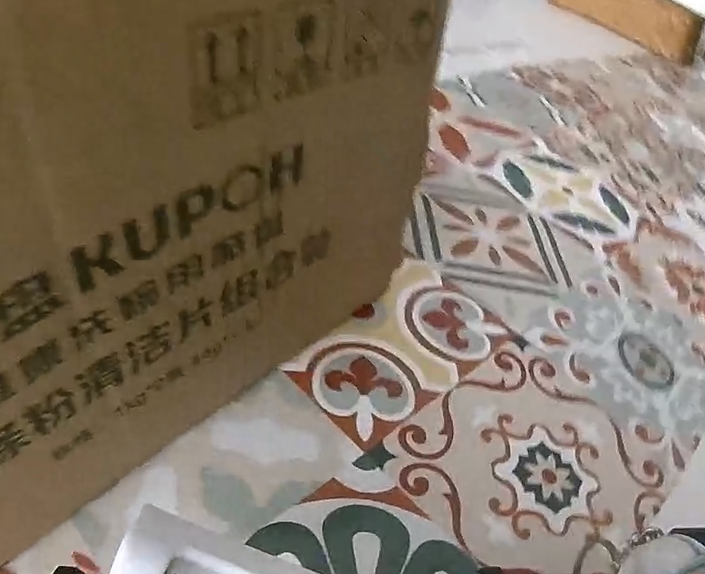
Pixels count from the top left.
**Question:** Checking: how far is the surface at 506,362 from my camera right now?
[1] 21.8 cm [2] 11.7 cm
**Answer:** 1

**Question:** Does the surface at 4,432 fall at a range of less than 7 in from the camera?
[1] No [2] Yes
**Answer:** 2

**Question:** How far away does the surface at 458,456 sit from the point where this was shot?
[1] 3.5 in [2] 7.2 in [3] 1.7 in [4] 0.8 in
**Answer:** 2

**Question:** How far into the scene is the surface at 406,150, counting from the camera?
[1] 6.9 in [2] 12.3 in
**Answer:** 1

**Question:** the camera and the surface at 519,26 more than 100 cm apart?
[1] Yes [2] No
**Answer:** 2

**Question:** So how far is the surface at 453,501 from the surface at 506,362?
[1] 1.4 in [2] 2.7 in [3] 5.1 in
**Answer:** 2

